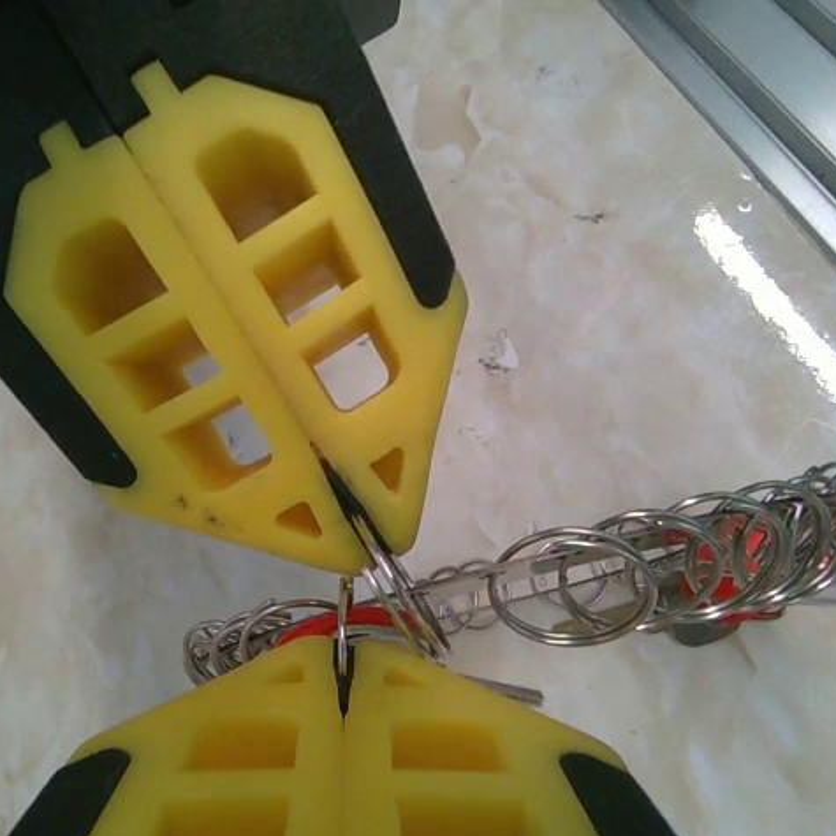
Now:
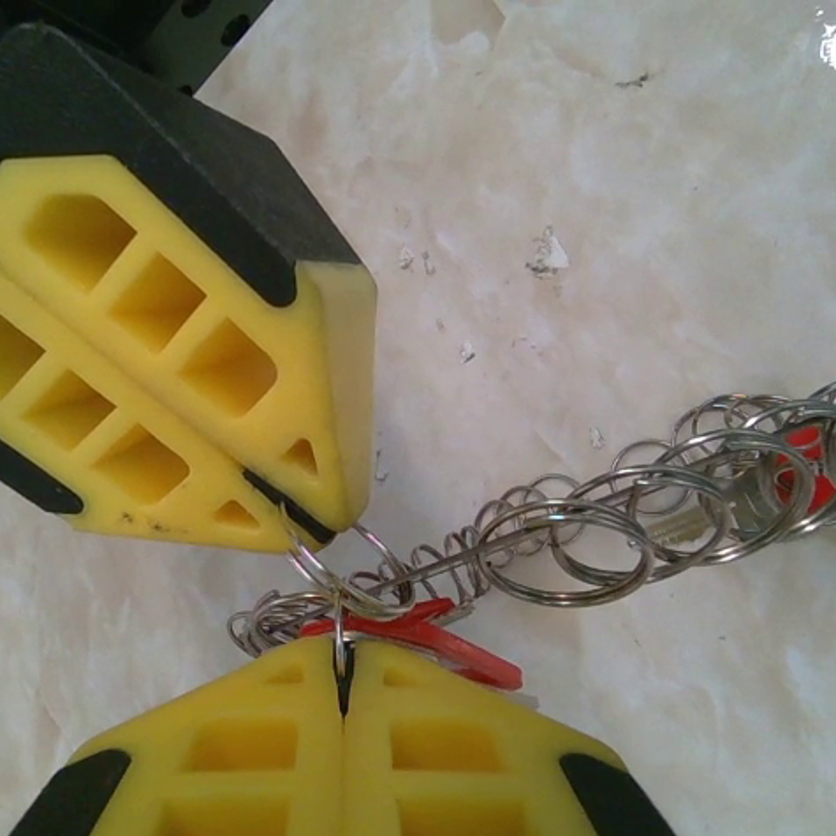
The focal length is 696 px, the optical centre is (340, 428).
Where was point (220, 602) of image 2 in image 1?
[115, 658]
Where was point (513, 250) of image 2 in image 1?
[467, 345]
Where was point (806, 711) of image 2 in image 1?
[704, 808]
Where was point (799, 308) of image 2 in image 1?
[719, 436]
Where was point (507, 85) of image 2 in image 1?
[477, 197]
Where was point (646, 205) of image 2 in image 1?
[594, 324]
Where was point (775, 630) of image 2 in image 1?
[681, 728]
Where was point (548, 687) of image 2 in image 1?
hidden
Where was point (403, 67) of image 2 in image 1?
hidden
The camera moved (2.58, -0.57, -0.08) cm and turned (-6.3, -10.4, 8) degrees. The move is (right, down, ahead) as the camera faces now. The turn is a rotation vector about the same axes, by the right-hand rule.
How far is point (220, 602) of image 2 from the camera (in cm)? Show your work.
In image 1: (115, 658)
Lens distortion: small
With the camera's turn undone = (115, 658) rotated by (6.3, 10.4, -8) degrees = (279, 588)
Disparity in x = 279 − 220 = 59 px
Pixels from centre = 279 − 340 = -61 px
Depth = (focal length × move right − pixels from centre × move ahead) / disparity = (696 × 2.58 − (-61) × (-0.08)) / 59 = (1795.68 − 4.88) / 59 = 1790.8 / 59 = 30.4 cm
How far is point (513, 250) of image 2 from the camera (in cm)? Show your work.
In image 1: (467, 345)
Lens distortion: small
With the camera's turn undone = (467, 345) rotated by (6.3, 10.4, -8) degrees = (588, 232)
Disparity in x = 588 − 513 = 75 px
Pixels from centre = 588 − 340 = 248 px
Depth = (focal length × move right − pixels from centre × move ahead) / disparity = (696 × 2.58 − 248 × (-0.08)) / 75 = (1795.68 − (-19.84)) / 75 = 1815.52 / 75 = 24.2 cm
